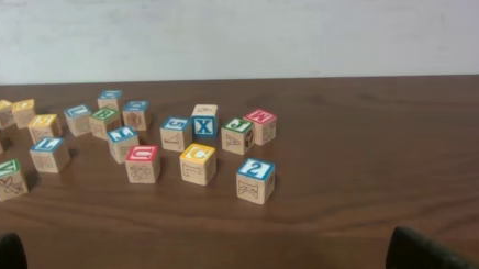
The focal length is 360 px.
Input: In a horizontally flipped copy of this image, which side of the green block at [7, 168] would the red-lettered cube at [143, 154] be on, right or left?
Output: left
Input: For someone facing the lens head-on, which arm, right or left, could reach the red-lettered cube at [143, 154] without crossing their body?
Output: right
